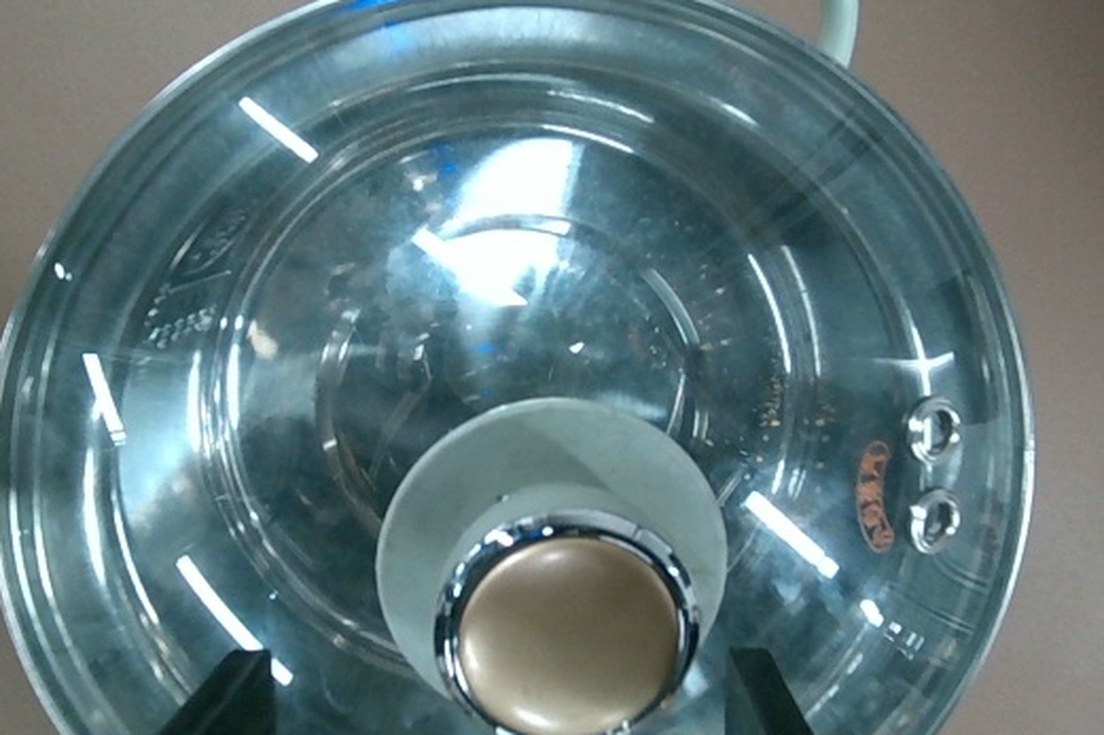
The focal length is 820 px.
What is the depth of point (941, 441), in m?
0.20
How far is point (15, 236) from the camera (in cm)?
29.5
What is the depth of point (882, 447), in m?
0.21
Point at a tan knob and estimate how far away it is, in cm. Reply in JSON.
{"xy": [568, 632], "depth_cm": 13.0}
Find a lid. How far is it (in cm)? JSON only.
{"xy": [446, 198], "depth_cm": 21.9}
